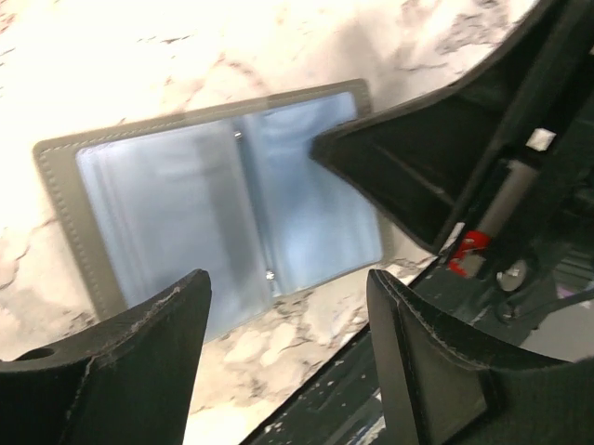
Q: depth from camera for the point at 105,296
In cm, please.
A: The point at 105,296 sits about 18.1 centimeters away.
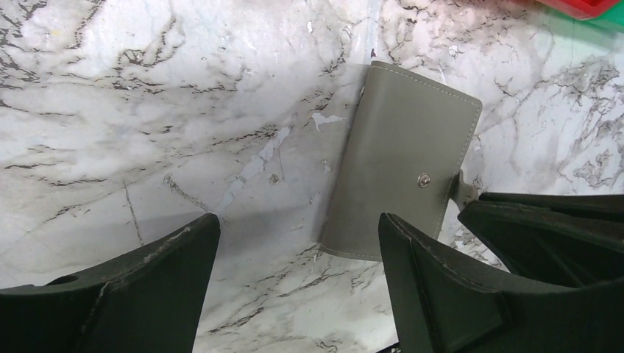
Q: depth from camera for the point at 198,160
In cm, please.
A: The point at 198,160 sits about 14.2 centimeters away.
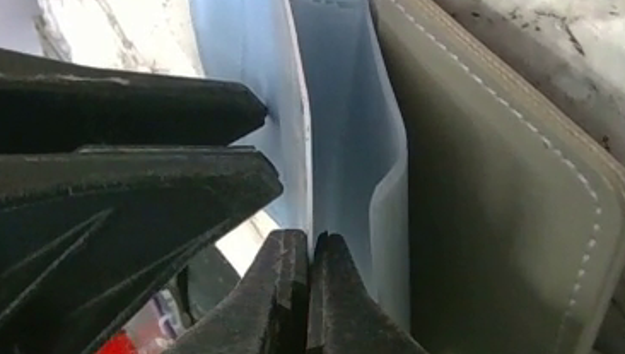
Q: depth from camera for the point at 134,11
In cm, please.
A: The point at 134,11 sits about 33.4 centimeters away.
